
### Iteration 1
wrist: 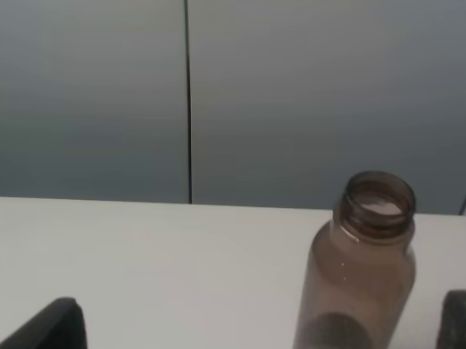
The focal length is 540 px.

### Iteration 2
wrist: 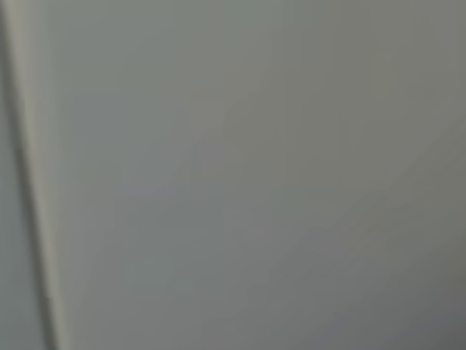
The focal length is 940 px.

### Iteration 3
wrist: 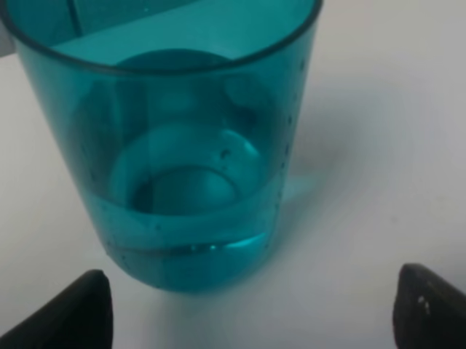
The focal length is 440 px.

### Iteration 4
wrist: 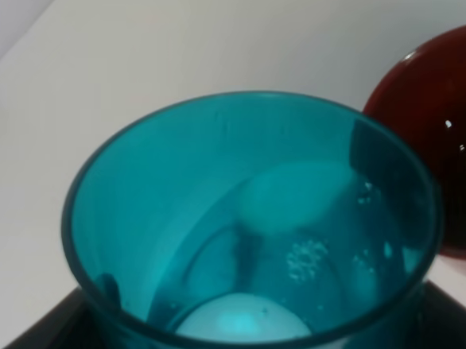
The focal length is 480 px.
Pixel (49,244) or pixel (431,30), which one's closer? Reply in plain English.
Pixel (431,30), I think.
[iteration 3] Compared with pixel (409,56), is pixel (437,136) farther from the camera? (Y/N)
N
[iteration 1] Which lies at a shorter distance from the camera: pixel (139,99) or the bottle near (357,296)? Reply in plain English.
I'd say the bottle near (357,296).
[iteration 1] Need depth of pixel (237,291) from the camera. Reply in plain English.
49.6 centimeters, roughly.
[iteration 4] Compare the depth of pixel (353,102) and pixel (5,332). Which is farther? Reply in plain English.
Pixel (5,332).
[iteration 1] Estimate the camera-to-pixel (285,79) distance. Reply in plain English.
66.3 centimeters.
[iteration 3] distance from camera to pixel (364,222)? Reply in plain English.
It's 17.5 centimeters away.
